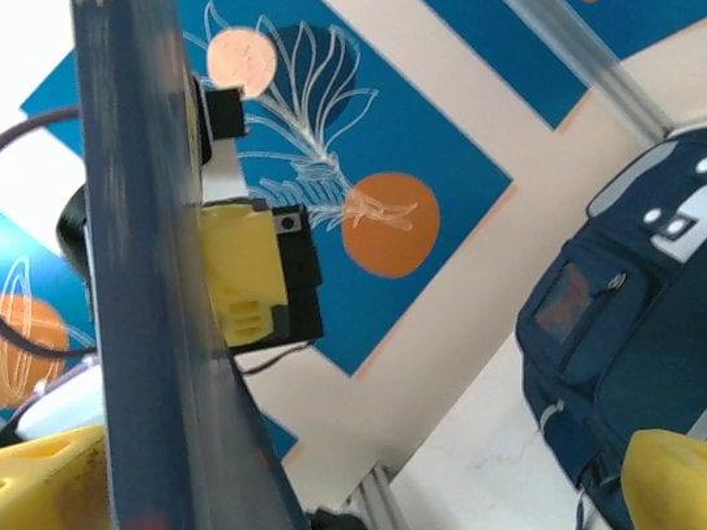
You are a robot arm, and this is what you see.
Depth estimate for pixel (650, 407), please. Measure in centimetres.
34.2 cm
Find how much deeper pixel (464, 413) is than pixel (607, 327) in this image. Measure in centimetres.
29.0 cm
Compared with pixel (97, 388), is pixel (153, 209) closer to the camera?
Yes
